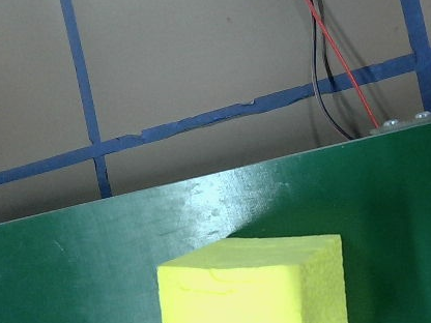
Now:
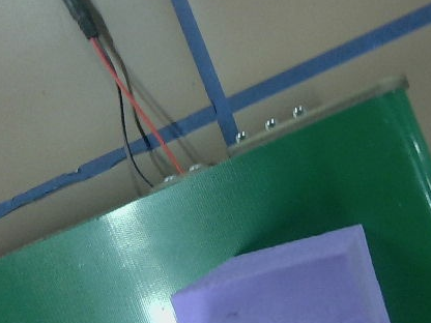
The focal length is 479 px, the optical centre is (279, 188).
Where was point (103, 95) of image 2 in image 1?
[292, 29]
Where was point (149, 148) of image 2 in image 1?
[334, 90]
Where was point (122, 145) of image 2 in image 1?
[307, 83]
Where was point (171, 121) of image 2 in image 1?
[363, 65]
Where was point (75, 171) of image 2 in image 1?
[250, 102]
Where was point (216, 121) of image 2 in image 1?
[414, 71]
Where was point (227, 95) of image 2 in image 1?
out of view
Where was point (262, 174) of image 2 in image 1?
out of view
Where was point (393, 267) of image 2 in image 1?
out of view
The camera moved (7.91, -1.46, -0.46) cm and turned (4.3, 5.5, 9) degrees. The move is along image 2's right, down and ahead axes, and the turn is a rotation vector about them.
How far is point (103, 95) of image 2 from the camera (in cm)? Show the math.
Same point in image 1: (292, 29)
Lens distortion: small
With the camera's turn undone = (292, 29) rotated by (-4.3, -5.5, -9) degrees = (224, 71)
Disparity in x = 224 − 103 = 121 px
Pixels from centre = 224 − 279 = -55 px
Depth = (focal length × move right − pixels from centre × move ahead) / disparity = (479 × 7.91 − (-55) × (-0.46)) / 121 = (3788.89 − 25.3) / 121 = 3763.59 / 121 = 31.1 cm
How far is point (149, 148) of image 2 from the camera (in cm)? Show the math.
Same point in image 1: (334, 90)
Lens distortion: small
With the camera's turn undone = (334, 90) rotated by (-4.3, -5.5, -9) degrees = (275, 124)
Disparity in x = 275 − 149 = 126 px
Pixels from centre = 275 − 279 = -4 px
Depth = (focal length × move right − pixels from centre × move ahead) / disparity = (479 × 7.91 − (-4) × (-0.46)) / 126 = (3788.89 − 1.84) / 126 = 3787.05 / 126 = 30.1 cm
